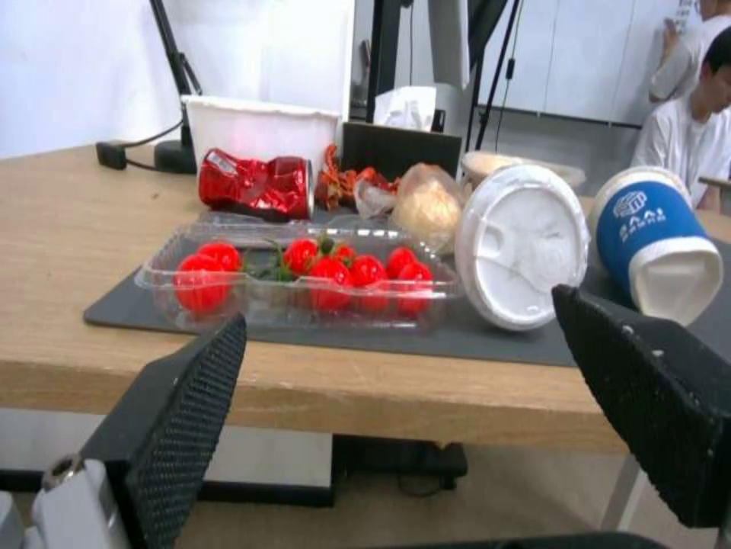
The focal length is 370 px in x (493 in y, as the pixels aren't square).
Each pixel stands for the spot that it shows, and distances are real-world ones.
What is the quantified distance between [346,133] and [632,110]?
2.639 meters

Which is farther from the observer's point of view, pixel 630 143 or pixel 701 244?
pixel 630 143

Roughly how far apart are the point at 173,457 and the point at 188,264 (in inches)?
6.49

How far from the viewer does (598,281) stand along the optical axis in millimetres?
360

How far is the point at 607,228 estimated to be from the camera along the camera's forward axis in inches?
13.47

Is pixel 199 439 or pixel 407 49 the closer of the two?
pixel 199 439

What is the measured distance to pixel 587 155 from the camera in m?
2.892

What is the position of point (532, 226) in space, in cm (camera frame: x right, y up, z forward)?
(10.4, 2.6, 23.6)

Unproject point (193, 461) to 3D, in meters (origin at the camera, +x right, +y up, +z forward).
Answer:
(-0.040, -0.030, 0.083)

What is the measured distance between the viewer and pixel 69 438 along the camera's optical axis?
0.941 meters

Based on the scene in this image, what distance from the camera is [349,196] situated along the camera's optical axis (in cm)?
48.8

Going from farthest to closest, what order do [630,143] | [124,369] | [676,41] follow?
[630,143]
[676,41]
[124,369]

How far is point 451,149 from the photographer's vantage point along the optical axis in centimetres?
69.2

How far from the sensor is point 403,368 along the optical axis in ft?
0.692

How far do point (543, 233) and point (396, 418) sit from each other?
130mm

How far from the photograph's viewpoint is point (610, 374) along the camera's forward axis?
0.091m

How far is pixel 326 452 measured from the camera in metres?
0.991

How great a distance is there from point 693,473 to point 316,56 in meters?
0.732

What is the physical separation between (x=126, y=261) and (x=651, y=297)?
410 mm

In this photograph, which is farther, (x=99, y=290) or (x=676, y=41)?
(x=676, y=41)

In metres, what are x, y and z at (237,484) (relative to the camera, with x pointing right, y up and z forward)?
(-0.357, -0.412, 1.000)

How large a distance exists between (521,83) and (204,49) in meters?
2.234

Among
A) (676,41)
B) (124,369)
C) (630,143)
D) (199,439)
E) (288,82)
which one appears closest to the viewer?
(199,439)
